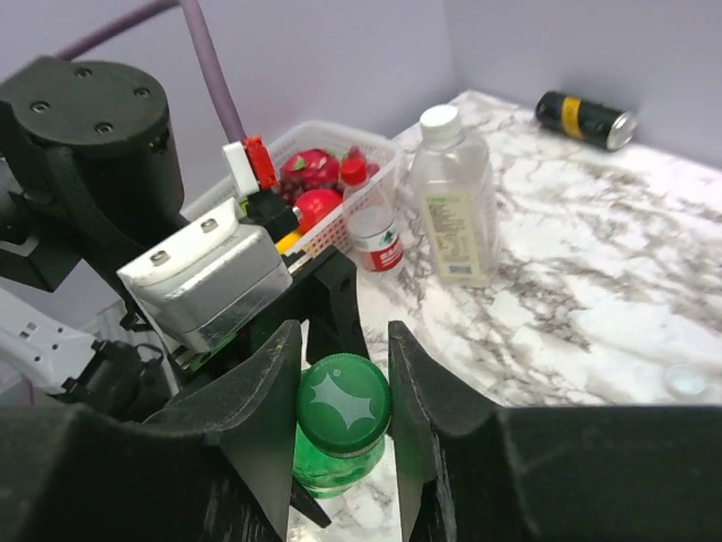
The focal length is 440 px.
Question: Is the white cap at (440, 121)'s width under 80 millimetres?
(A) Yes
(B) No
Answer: (A) Yes

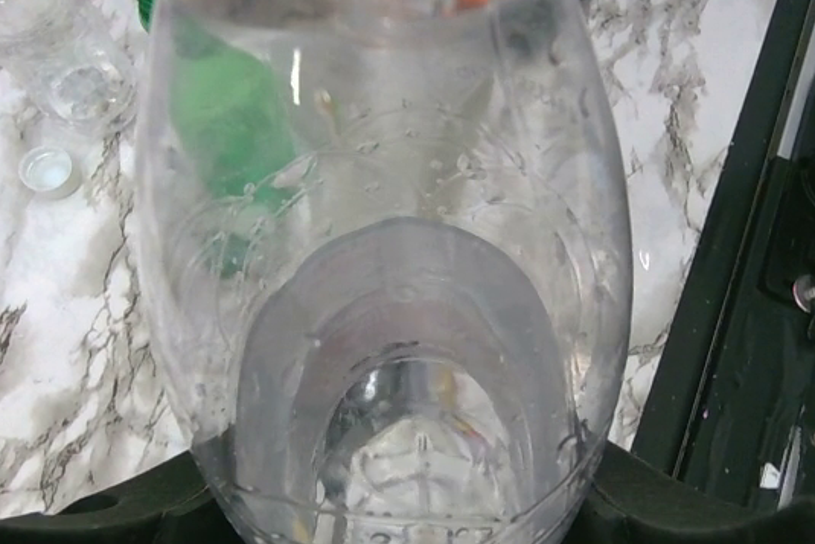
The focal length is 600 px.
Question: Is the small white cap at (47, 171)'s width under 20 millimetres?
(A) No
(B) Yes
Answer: (A) No

